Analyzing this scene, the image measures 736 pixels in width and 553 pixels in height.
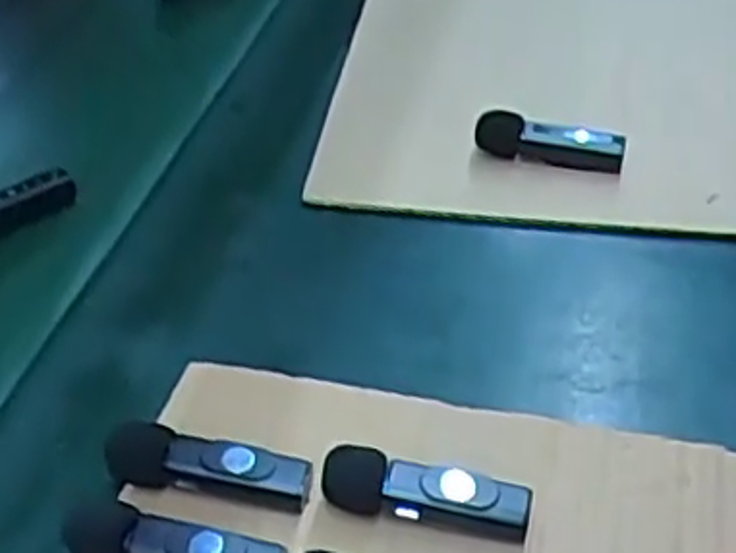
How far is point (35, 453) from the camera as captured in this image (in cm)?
36.4

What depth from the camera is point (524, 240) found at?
0.440 meters

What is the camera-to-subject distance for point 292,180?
47.4 centimetres

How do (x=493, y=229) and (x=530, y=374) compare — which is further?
(x=493, y=229)

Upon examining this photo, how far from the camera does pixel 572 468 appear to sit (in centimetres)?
35.0

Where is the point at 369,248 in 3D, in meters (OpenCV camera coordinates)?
(0.001, -0.011, 0.437)

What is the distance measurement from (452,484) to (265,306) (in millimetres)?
115

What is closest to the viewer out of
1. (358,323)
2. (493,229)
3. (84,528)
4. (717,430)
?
(84,528)

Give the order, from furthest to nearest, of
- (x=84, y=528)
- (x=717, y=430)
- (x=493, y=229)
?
(x=493, y=229), (x=717, y=430), (x=84, y=528)

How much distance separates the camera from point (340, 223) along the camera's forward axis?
1.481ft

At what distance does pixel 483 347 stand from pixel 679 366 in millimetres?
70

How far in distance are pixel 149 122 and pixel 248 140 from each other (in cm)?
6.5

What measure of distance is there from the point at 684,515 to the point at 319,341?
140mm

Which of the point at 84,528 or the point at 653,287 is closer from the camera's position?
the point at 84,528

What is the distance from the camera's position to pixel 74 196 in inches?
19.03

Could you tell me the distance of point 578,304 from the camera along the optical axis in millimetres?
413

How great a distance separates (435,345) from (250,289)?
75 millimetres

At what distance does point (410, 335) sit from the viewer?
400mm

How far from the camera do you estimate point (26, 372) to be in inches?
15.61

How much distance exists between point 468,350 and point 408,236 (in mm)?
67

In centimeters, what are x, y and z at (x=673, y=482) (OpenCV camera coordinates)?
(9.8, 6.6, 34.4)

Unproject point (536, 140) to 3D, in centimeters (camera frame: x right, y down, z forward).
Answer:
(7.3, -5.9, 47.1)

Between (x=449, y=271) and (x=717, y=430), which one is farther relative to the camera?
(x=449, y=271)
